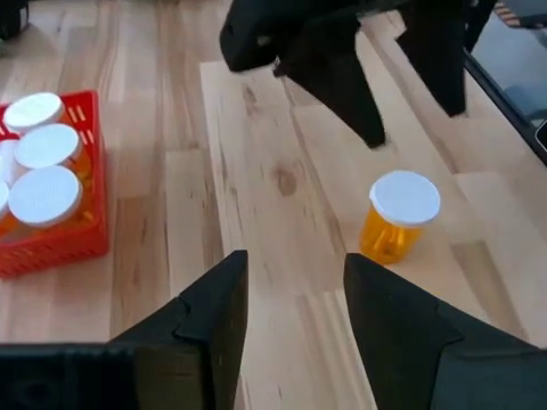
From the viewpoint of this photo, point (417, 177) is 26.0 centimetres away.
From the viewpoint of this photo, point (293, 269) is 28.9 centimetres away.
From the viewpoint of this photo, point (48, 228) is 24.7 centimetres away.
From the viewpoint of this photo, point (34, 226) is 23.3 centimetres away.
